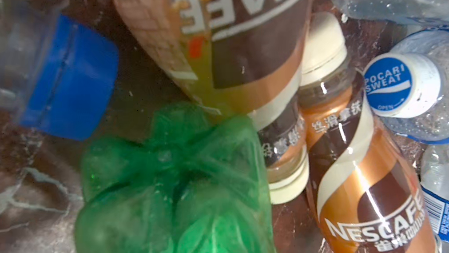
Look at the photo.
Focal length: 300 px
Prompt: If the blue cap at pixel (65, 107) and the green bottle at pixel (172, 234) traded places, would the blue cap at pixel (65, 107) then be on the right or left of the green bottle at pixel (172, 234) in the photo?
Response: right

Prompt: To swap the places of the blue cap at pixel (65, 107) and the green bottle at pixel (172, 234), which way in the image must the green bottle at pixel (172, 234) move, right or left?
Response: left

